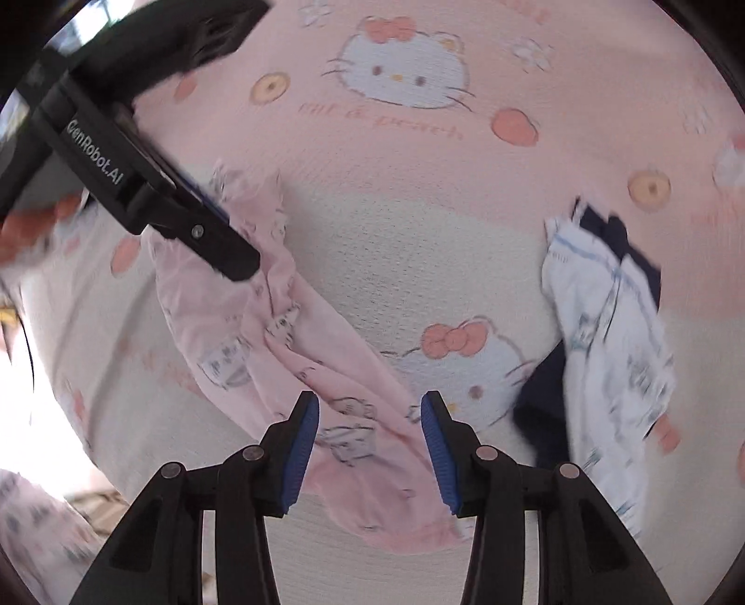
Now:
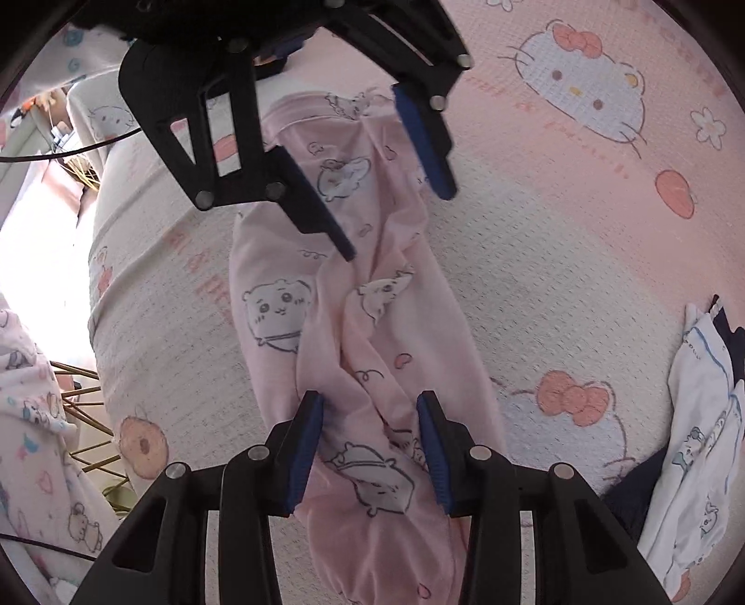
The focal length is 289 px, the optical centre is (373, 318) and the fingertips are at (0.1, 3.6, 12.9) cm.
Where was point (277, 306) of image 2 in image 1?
[224, 360]
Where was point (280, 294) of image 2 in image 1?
[222, 351]
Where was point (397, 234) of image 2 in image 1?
[277, 285]
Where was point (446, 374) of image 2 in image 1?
[348, 361]
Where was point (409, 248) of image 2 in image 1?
[290, 289]
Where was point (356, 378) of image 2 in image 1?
[299, 378]
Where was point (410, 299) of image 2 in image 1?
[304, 324]
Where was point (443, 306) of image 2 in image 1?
[331, 318]
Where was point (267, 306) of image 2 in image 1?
[217, 363]
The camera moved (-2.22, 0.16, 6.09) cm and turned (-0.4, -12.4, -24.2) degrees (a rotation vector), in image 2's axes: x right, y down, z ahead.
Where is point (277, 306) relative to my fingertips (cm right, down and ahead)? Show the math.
Match in image 1: (224, 360)
Lens distortion: too large to triangulate
Estimated depth ≈ 13.5 cm
Right of the camera = (x - centre x) · depth / focal length = (277 - 373) · 13.5 / 289 = -4.5 cm
Down from the camera = (y - centre y) · depth / focal length = (306 - 318) · 13.5 / 289 = -0.6 cm
From the fingertips = (right, down, depth) - fingertips = (-4.5, -0.6, 13.5) - (0.1, 3.6, 12.9) = (-4.6, -4.2, 0.6) cm
Between the fingers? no
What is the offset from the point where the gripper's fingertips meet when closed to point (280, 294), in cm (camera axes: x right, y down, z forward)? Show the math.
Match in image 1: (222, 351)
Lens distortion: too large to triangulate
Estimated depth ≈ 13.7 cm
Right of the camera ≈ -4.6 cm
Down from the camera ≈ -1.2 cm
From the fingertips = (right, down, depth) - fingertips = (-4.6, -1.2, 13.7) - (0.1, 3.6, 12.9) = (-4.7, -4.8, 0.8) cm
Between the fingers? no
